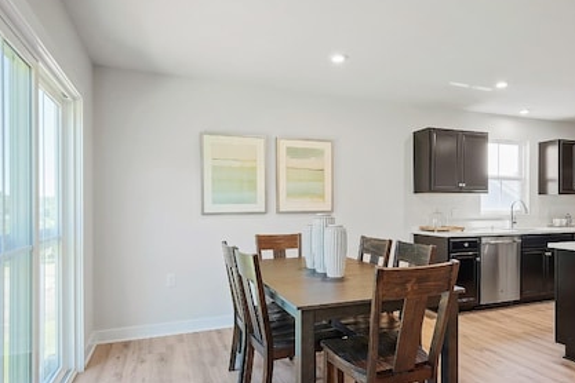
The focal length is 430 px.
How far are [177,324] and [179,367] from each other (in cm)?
93

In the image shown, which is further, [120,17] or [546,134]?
[546,134]

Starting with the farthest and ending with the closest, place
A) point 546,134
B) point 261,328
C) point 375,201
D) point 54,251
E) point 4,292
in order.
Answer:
point 546,134
point 375,201
point 54,251
point 261,328
point 4,292

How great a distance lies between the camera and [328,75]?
162 inches

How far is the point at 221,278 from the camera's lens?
4.37 metres

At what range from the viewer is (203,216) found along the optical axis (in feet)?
14.2

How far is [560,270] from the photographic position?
10.5 ft

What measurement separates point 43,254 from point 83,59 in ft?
5.33

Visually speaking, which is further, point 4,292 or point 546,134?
point 546,134

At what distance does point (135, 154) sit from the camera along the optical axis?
4.14m

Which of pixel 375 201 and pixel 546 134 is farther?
pixel 546 134

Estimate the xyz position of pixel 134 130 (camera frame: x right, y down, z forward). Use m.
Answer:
(-1.39, -0.56, 4.15)

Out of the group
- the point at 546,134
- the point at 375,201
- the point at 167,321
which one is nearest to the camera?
the point at 167,321

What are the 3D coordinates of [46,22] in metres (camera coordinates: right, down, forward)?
(-1.25, -0.88, 2.42)

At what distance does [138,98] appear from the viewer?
418cm

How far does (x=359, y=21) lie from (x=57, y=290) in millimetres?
2785

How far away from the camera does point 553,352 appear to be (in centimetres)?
327

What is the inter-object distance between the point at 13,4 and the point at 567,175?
20.5 feet

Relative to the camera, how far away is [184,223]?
14.0ft

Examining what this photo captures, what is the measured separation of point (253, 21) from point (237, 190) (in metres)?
1.85

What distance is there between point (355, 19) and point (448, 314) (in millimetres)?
2001

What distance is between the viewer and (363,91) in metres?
4.68

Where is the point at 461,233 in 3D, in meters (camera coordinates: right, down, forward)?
(1.99, 0.48, 4.69)
